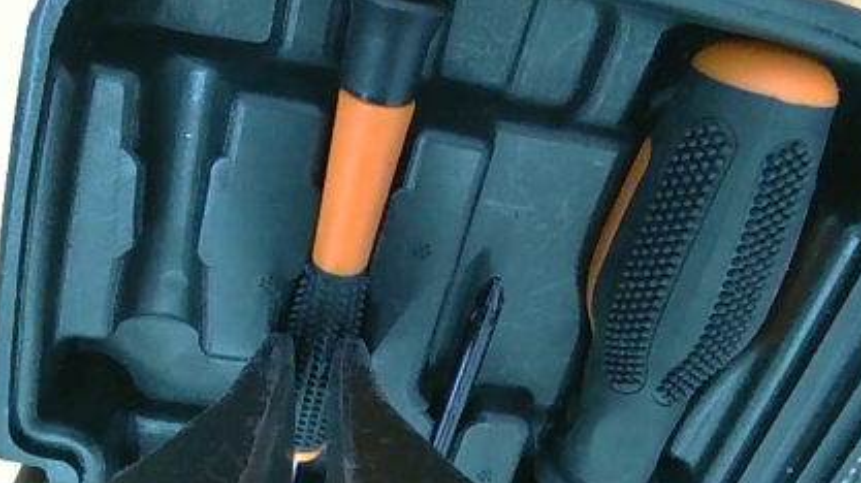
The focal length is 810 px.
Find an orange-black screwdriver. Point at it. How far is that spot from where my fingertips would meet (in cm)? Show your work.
Where the fingertips would meet: pixel (314, 355), depth ≈ 14.9 cm
Orange-black screwdriver: pixel (692, 254), depth ≈ 13.0 cm
Forward = object depth − fingertip depth = 13.0 − 14.9 = -1.9 cm
Right of the fingertips ≈ 6.2 cm
Down from the fingertips ≈ -1.9 cm
Straight-line distance = √(forward² + right² + down²) = √((-1.9)² + 6.2² + (-1.9)²) = 6.8 cm
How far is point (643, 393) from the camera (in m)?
0.146
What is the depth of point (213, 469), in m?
0.085
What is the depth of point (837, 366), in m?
0.146
